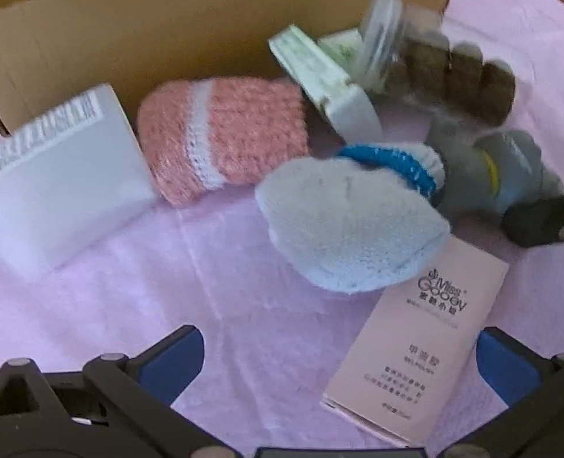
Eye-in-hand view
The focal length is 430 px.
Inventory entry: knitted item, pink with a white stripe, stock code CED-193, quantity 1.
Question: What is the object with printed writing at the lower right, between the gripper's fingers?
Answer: A small pale pink box

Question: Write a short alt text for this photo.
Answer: A gripper reaches over a pale purple cloth holding small boxes, knitted items and other objects beside a cardboard box.

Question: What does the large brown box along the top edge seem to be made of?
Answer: It seems to be made of cardboard.

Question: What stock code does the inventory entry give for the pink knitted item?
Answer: The stock code given is CED-193.

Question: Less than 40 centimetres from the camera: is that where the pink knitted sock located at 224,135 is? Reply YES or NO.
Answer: YES.

